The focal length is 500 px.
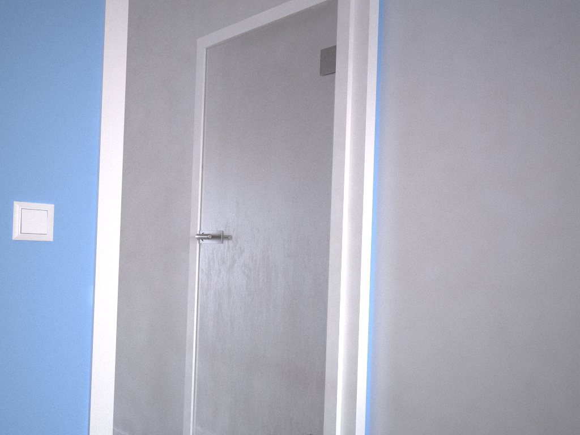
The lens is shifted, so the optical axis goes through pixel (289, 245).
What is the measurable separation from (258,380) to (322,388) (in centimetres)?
35

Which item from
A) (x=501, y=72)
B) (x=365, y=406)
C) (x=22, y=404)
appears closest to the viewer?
(x=22, y=404)

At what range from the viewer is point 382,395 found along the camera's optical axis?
6.07 feet

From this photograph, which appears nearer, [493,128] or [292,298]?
[493,128]

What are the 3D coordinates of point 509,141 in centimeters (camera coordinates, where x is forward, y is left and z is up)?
(154, -68, 32)

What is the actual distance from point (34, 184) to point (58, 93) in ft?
0.68

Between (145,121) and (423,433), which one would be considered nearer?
(423,433)

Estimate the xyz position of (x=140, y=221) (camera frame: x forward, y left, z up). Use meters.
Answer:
(3.23, 0.96, 0.15)

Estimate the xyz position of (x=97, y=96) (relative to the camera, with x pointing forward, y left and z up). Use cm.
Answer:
(115, 44, 34)

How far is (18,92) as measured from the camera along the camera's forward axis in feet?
3.40

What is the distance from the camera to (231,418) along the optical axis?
2251 millimetres

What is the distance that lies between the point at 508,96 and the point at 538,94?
9 centimetres

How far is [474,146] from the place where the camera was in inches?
64.0

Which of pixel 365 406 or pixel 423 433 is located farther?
pixel 365 406

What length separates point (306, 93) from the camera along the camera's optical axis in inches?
79.2

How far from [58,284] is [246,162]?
1262 millimetres

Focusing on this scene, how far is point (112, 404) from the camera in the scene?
1179mm

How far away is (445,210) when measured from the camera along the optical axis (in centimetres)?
169

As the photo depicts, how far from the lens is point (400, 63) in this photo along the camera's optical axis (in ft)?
6.04

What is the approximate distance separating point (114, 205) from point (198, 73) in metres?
1.50

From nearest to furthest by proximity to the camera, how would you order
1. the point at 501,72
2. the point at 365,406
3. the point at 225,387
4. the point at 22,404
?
the point at 22,404
the point at 501,72
the point at 365,406
the point at 225,387

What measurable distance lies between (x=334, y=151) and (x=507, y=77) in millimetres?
633

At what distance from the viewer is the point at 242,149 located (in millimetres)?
2256
